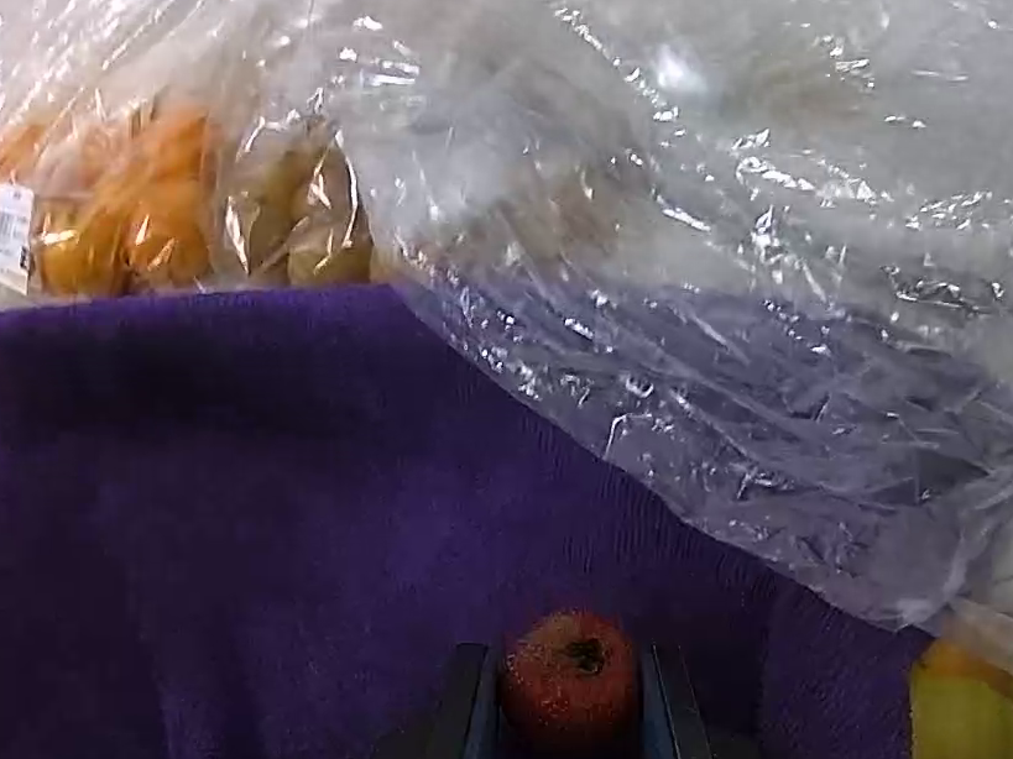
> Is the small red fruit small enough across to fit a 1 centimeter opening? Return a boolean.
false
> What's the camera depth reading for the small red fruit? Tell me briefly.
Roughly 11.2 centimeters.
